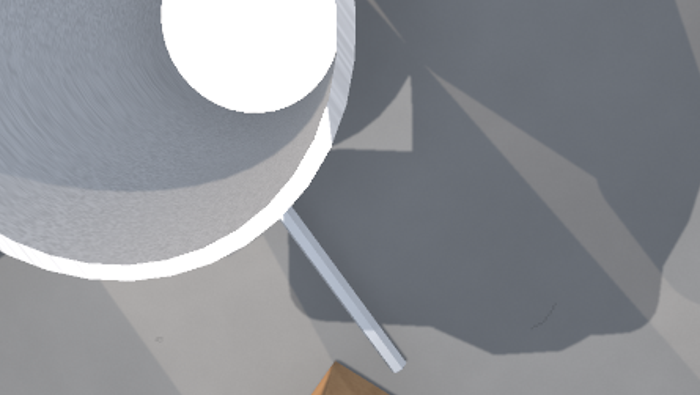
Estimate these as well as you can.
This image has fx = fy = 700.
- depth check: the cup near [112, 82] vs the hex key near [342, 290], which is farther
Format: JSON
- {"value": "hex key"}
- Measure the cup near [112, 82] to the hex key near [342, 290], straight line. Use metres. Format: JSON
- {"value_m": 0.096}
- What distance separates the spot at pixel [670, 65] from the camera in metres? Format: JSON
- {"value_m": 0.208}
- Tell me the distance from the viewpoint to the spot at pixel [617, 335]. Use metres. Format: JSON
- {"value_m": 0.231}
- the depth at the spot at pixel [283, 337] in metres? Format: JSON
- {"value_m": 0.245}
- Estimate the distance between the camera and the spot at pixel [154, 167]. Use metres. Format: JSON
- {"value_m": 0.171}
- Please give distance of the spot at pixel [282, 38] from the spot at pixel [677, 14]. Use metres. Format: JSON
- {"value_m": 0.118}
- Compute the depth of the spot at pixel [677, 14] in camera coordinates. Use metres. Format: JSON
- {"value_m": 0.204}
